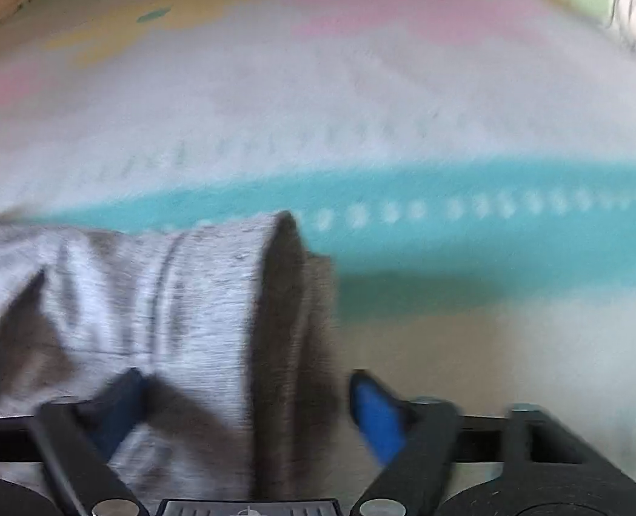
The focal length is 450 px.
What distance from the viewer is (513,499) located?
0.059 metres

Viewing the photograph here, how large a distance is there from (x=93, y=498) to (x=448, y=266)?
23.7cm

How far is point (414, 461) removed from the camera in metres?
0.072

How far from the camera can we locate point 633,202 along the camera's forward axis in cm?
29.1

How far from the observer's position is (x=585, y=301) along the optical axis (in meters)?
0.242

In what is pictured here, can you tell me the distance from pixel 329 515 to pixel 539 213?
286mm

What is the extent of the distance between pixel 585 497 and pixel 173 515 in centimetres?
6.5

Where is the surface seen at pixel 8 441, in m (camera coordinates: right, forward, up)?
(-0.061, 0.069, -0.037)

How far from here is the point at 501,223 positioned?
284 millimetres

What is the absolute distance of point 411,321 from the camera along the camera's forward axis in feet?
0.782

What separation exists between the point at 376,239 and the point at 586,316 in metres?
0.141

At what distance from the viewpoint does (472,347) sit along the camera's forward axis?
0.225 m

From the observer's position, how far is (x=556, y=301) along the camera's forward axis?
244mm

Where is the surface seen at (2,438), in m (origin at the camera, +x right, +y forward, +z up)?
(-0.062, 0.069, -0.036)

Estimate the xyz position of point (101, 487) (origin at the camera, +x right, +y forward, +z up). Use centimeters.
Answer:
(-3.3, 5.8, -3.6)

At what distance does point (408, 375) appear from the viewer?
8.55 inches
